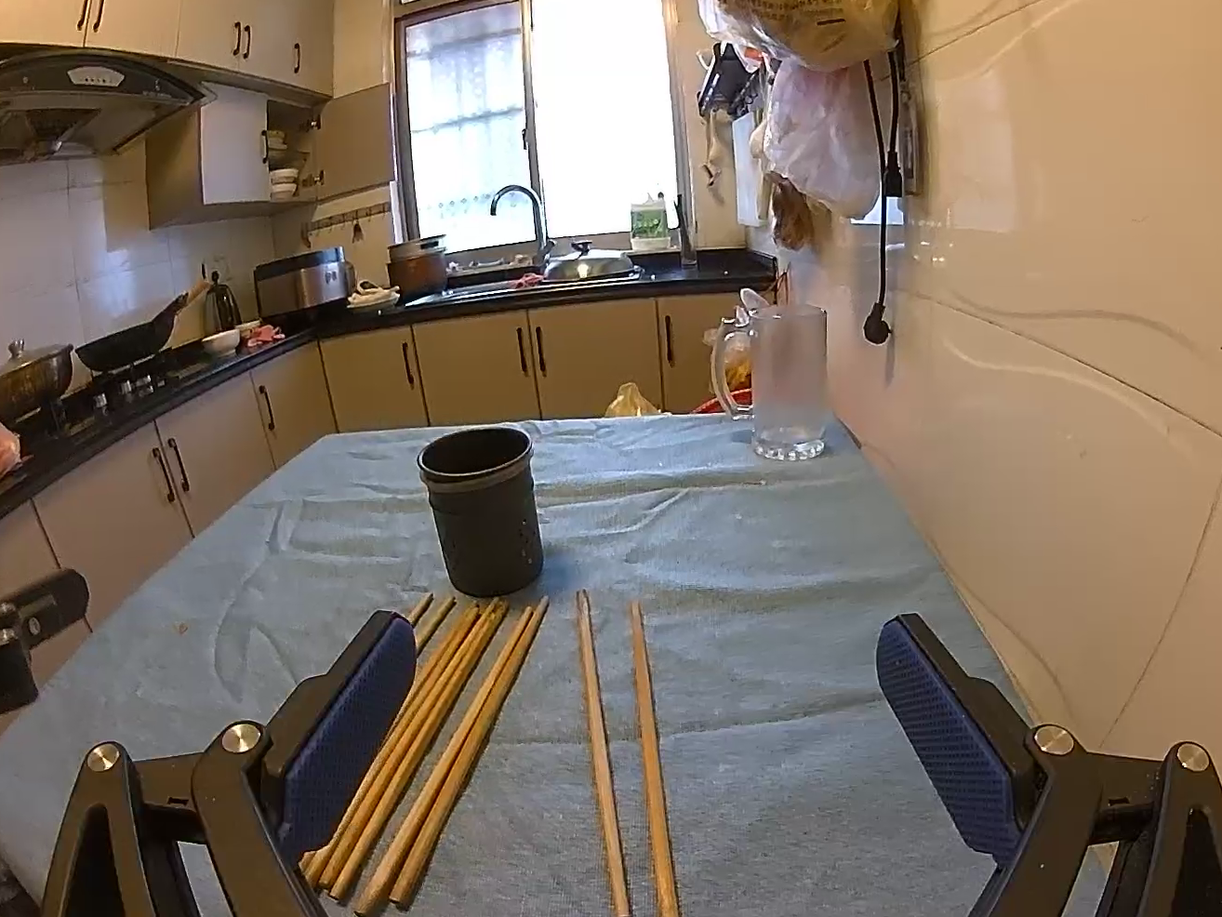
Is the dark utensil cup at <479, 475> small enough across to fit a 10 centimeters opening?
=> yes
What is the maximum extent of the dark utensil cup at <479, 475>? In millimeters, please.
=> 125
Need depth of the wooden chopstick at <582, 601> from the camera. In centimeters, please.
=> 37.9
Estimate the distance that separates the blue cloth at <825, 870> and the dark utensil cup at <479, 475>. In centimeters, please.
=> 29.6
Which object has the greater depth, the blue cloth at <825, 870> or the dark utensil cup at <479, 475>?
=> dark utensil cup
